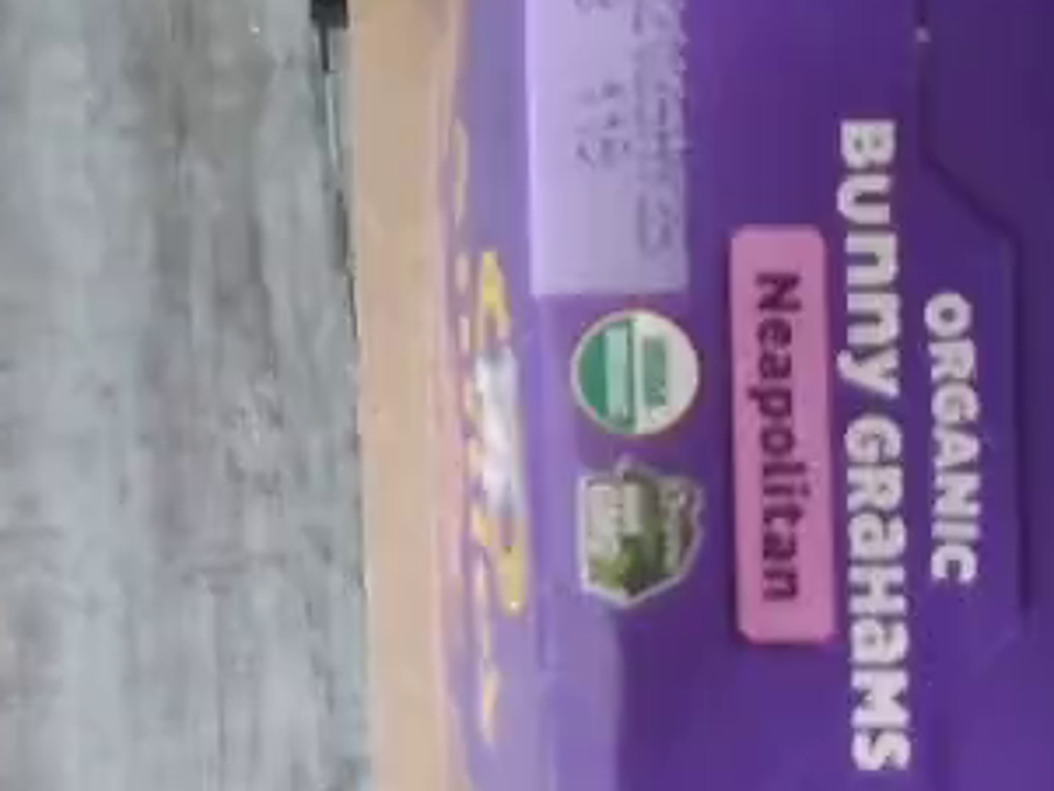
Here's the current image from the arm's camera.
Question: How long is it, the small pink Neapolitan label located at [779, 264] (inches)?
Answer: 1.2

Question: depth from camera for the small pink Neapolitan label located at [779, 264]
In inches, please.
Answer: 6.4

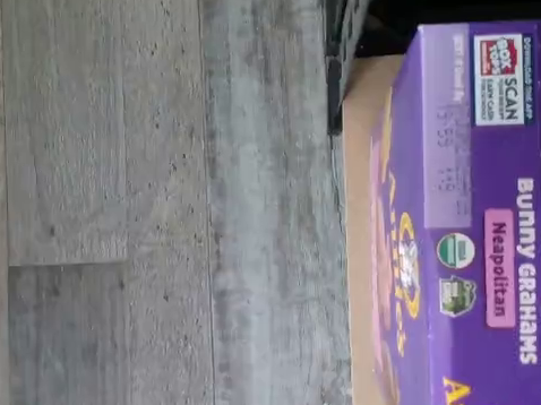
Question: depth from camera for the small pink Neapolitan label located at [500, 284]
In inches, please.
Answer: 7.2

